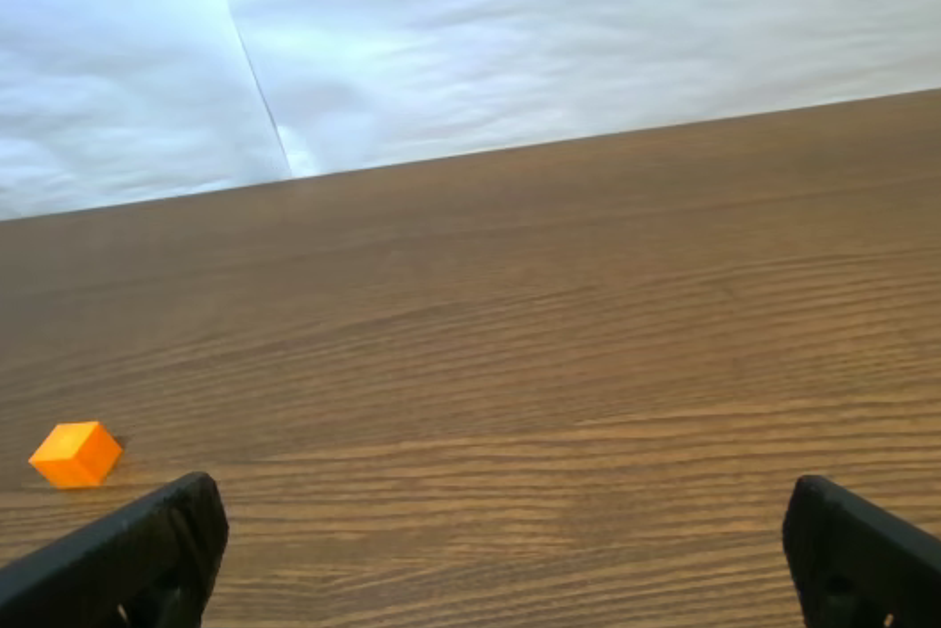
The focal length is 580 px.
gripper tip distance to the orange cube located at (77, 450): 32.1 cm
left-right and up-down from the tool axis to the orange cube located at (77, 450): 23.7 cm to the left, 13.7 cm down
